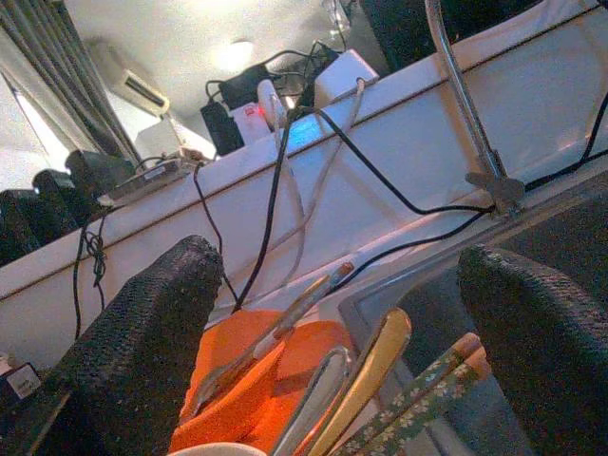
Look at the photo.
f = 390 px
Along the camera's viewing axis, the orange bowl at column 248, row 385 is 268 millimetres out.
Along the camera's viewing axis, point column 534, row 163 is 538 millimetres out.
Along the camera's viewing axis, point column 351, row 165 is 510 millimetres out.
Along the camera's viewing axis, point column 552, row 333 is 65 millimetres out.
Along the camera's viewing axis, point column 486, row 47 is 493 millimetres out.
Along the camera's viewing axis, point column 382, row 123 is 504 millimetres out.
